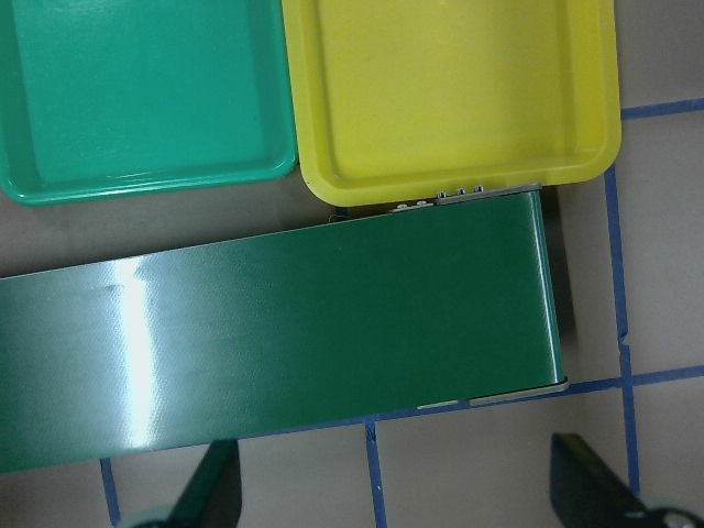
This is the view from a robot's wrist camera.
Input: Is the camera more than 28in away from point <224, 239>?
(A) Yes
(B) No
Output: (B) No
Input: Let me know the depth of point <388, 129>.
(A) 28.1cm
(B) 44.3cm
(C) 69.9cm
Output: (B) 44.3cm
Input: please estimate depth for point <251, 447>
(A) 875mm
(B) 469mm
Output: (B) 469mm
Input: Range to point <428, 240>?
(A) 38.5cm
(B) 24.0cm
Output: (A) 38.5cm
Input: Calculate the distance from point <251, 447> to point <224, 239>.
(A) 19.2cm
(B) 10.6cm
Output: (A) 19.2cm
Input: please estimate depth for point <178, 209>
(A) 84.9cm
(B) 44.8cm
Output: (B) 44.8cm
